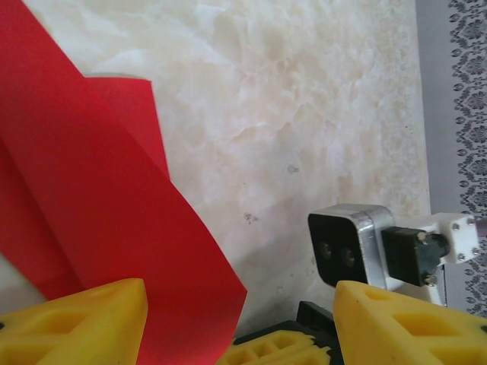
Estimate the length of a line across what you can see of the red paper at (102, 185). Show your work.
True size ≈ 3.6 cm
Edge pixels: (48, 224), (147, 154)
Apparent size = √((147 − 48)² + (224 − 154)²) = 121 px
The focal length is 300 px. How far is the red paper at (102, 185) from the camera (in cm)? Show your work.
Distance = focal length × true size / apparent size = 300 × 3.6 / 121 = 8.9 cm
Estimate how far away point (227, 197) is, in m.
0.15
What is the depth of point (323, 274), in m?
0.16
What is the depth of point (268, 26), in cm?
18.4
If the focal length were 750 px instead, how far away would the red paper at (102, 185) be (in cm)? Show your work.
Distance = focal length × true size / apparent size = 750 × 3.6 / 121 = 22.3 cm
